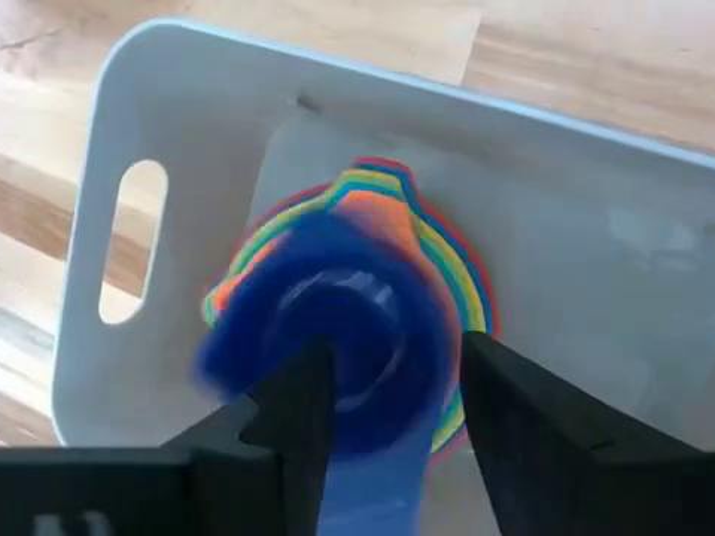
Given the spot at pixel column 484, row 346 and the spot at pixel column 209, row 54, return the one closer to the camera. The spot at pixel column 484, row 346
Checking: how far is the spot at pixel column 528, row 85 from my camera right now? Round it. 6in
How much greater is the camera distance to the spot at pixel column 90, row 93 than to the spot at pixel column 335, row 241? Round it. 5in
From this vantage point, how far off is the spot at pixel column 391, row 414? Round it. 5in
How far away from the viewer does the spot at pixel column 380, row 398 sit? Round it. 5in
